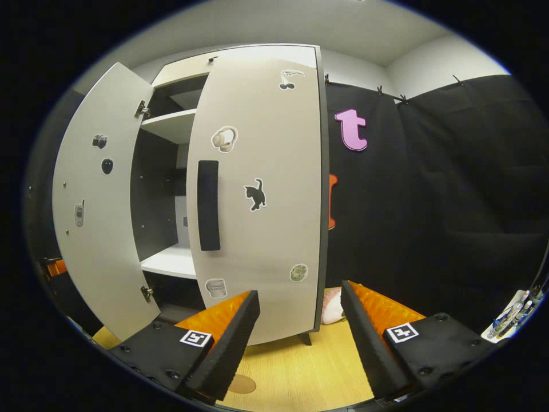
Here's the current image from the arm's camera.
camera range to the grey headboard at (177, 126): Not in view
pixel of the white shelf: (170, 262)
the spot at (313, 129) depth (from camera): 34.0 cm
